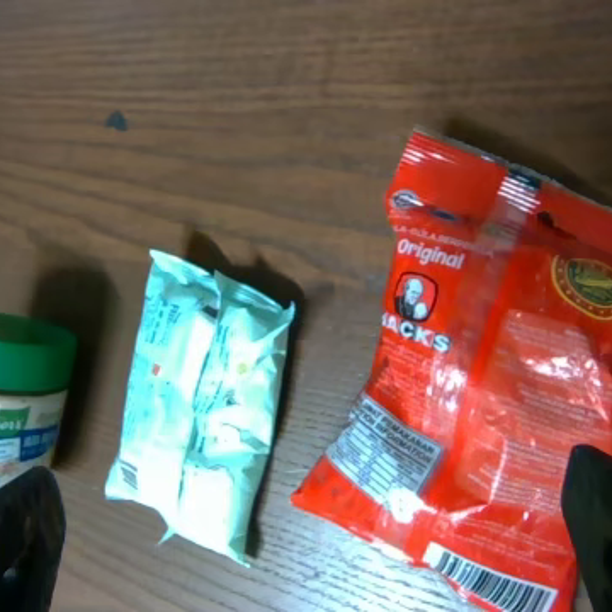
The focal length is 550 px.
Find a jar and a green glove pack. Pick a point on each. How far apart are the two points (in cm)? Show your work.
Jar: pixel (0, 357), depth ≈ 24.9 cm
Green glove pack: pixel (204, 385), depth ≈ 24.0 cm
Difference across the image ≈ 9.5 cm
Depth difference = 24.9 - 24.0 = 0.9 cm
Total distance = sqrt(difference across the image^2 + depth difference^2) = sqrt(9.5^2 + 0.9^2) = 9.5 cm
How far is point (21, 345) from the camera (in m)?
0.25
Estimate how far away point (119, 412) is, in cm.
29.0
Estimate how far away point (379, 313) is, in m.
0.23
